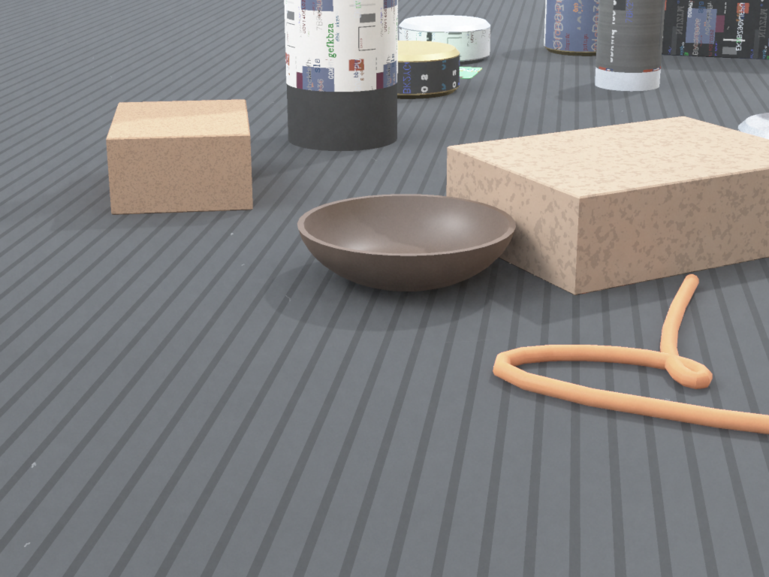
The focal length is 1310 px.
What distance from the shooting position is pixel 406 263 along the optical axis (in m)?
0.577

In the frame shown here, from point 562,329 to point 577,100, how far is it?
514mm

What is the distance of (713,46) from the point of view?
4.056 ft

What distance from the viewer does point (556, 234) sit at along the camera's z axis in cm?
61.0

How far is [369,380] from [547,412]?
73mm

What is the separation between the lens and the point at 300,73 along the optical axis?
0.873 meters

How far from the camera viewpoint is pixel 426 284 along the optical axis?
23.32 inches

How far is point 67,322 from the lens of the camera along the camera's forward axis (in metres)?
0.573

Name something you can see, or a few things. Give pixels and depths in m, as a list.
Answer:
- can (451, 32): 1.187 m
- bowl (406, 235): 0.664 m

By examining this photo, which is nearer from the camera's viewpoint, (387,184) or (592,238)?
(592,238)

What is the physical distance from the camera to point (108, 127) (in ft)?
3.122

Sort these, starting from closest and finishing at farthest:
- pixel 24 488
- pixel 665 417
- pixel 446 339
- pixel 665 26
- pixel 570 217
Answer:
pixel 24 488 < pixel 665 417 < pixel 446 339 < pixel 570 217 < pixel 665 26

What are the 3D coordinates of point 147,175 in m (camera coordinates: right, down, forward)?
(-0.131, -0.063, 0.728)

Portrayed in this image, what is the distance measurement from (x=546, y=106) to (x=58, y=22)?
0.684 meters

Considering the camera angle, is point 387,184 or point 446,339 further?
point 387,184

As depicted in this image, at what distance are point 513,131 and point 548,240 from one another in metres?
0.331

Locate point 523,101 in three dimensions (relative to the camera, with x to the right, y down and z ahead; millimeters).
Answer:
(110, -149, 1041)

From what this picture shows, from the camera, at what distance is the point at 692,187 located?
0.620 m
